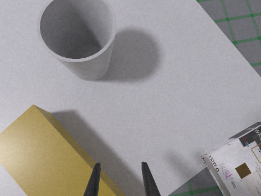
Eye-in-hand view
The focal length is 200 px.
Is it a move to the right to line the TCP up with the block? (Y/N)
N
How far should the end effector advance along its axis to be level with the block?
around 3.6 centimeters
